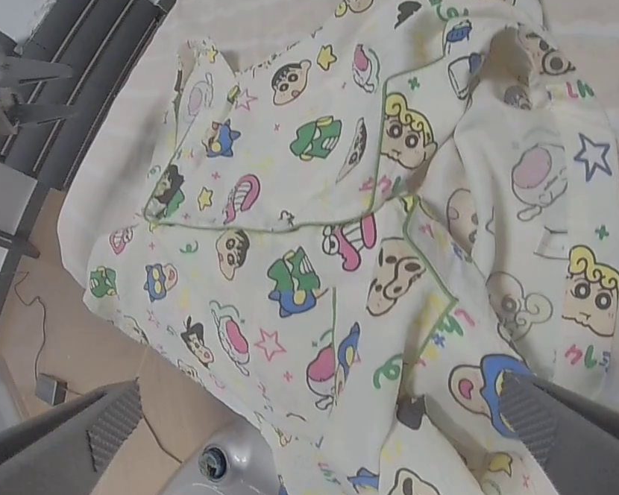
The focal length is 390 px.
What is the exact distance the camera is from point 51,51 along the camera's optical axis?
1559 millimetres

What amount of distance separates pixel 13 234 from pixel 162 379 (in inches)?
63.39

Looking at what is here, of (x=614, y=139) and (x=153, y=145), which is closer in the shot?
(x=614, y=139)

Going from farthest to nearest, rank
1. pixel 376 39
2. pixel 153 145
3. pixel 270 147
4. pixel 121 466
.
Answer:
pixel 121 466, pixel 153 145, pixel 270 147, pixel 376 39

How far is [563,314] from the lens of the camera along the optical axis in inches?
7.27

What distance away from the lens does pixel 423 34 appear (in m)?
0.234

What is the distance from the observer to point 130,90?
2.071 ft

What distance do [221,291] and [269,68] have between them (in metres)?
0.231

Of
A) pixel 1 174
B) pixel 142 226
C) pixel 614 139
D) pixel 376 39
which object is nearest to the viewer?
pixel 614 139

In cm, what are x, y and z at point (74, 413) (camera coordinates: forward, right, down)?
(7.2, -4.9, 3.6)

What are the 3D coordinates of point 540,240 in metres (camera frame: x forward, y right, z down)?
(0.200, 0.131, -0.001)

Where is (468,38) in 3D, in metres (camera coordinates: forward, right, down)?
(0.193, 0.093, -0.119)

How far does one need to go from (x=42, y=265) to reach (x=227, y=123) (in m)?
1.838

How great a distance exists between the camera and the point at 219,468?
472 millimetres

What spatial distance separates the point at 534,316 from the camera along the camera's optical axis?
193 millimetres

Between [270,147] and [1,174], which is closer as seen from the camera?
[270,147]

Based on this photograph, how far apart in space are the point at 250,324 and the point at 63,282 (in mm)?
1582

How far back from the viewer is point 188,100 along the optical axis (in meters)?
0.440

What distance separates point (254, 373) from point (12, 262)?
7.385 feet

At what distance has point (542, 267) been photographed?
0.197 m

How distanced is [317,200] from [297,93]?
12.2 cm

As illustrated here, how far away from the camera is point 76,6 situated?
62.48 inches

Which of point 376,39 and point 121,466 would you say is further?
point 121,466
